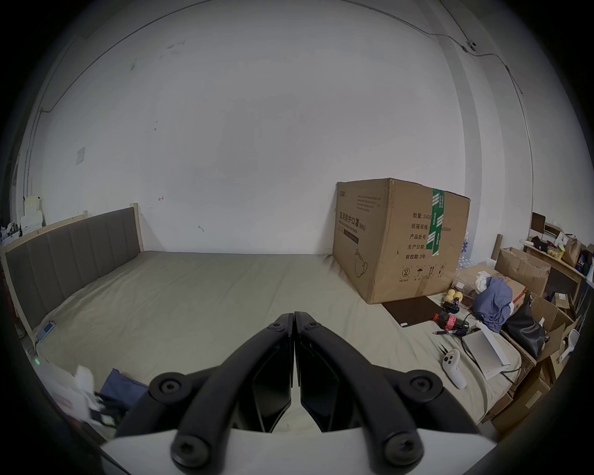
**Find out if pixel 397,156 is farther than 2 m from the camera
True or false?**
false

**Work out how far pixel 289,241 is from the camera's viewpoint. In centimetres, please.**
119.0 cm

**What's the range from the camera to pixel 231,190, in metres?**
1.065 m

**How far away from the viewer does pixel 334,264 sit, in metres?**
1.046 m

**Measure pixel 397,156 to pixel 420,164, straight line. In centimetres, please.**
25.4 cm

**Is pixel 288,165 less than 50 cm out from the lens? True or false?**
false

